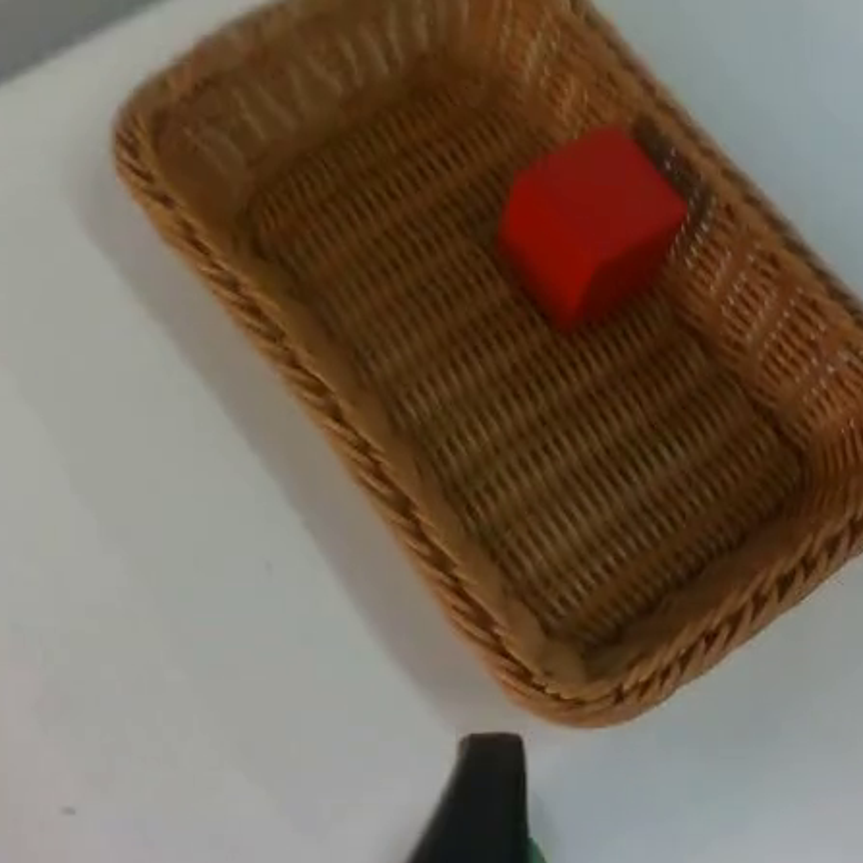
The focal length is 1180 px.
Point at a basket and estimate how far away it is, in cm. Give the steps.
Position in the image: (618, 493)
Opposite edges: (334, 445), (723, 156)
Span in pixels = √((723 − 334)² + (445 − 156)²) = 485 px
Physical span ≈ 18.7 cm
Distance from the camera = focal length × physical span / span in pixels = 1180 × 18.7 / 485 = 45.5 cm
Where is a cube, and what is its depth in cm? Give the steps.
Position in the image: (593, 217)
Opposite edges: (522, 281), (655, 169)
Span in pixels = √((655 − 522)² + (281 − 169)²) = 174 px
Physical span ≈ 6.9 cm
Distance from the camera = focal length × physical span / span in pixels = 1180 × 6.9 / 174 = 46.8 cm
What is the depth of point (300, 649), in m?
0.44
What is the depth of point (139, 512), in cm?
45.2
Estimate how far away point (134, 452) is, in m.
0.46
